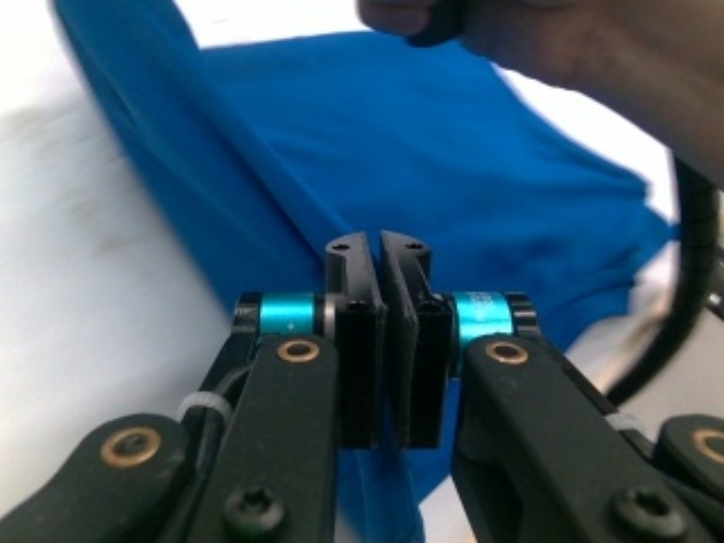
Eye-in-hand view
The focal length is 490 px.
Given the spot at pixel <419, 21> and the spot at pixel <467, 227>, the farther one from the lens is the spot at pixel <467, 227>.
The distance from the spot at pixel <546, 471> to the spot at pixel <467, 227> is 203mm.
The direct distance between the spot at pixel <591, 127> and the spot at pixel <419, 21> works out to 283mm.
